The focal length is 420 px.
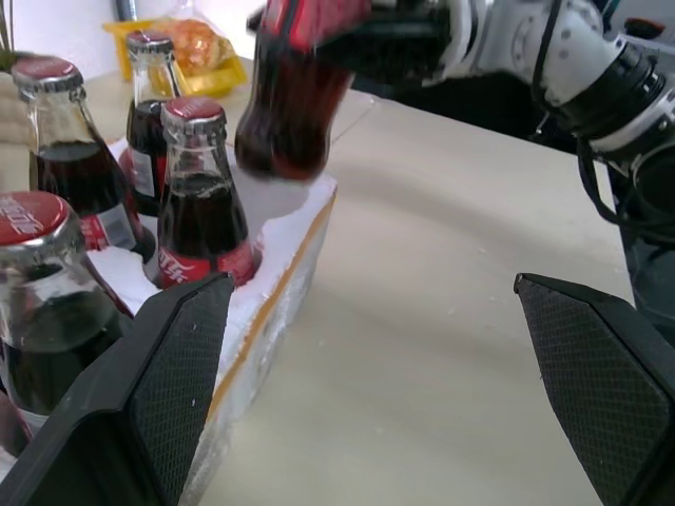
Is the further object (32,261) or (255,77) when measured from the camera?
(255,77)

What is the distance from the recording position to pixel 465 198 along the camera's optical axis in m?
0.52

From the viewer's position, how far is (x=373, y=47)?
0.20 metres

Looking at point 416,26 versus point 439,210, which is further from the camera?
point 439,210

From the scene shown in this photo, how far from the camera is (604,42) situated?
268mm

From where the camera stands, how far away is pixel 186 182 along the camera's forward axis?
202 millimetres

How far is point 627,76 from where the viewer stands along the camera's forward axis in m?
0.27

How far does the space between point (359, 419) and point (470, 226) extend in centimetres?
27.9

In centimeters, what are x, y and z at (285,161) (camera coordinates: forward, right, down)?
(25.4, -3.2, -5.6)

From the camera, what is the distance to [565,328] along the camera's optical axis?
81 millimetres

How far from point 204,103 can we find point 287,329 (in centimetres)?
18.5

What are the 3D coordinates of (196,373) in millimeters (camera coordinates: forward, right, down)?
(79, -27, 23)

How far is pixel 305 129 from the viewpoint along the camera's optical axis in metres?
0.24

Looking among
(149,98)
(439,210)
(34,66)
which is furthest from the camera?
(439,210)

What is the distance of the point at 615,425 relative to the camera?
66 mm

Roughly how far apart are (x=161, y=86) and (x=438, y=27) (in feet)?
0.59

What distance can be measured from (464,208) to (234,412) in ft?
1.20

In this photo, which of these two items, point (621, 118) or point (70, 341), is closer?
point (70, 341)

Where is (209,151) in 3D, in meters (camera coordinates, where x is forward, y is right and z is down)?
(0.194, -0.060, -0.048)

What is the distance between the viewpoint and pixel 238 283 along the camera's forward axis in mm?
235

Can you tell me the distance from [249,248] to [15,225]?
13.1cm

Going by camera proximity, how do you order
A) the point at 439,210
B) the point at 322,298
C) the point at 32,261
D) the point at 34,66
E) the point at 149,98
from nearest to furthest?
the point at 32,261, the point at 34,66, the point at 149,98, the point at 322,298, the point at 439,210

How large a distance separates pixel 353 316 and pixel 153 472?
11.30 inches
